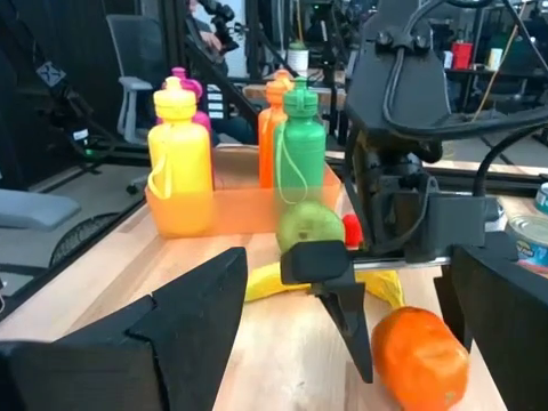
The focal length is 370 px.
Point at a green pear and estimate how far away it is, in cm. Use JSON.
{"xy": [311, 223], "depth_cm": 41.9}
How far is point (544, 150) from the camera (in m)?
3.796
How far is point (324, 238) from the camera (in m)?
0.419
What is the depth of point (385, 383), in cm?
26.2
